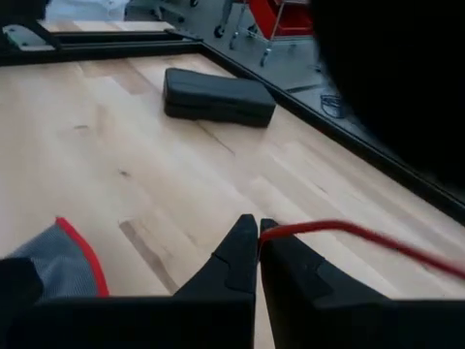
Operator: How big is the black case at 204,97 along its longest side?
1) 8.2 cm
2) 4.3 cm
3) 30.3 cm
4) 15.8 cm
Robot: 4
